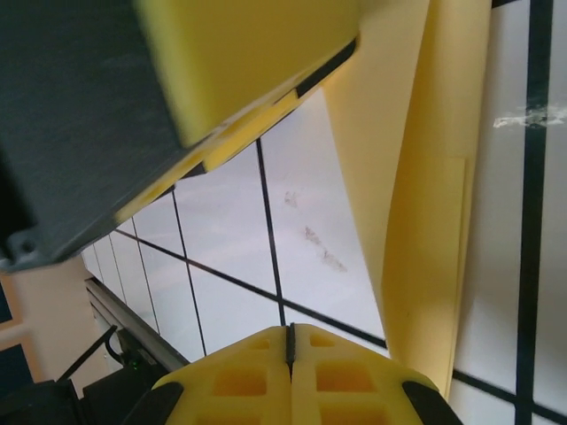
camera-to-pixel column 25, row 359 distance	56.2 cm.
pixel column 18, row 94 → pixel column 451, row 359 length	12.1 cm.
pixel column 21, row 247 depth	6.5 cm.
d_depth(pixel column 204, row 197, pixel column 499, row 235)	11.3 cm.
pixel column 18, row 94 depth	5.2 cm.
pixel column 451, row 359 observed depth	10.4 cm.
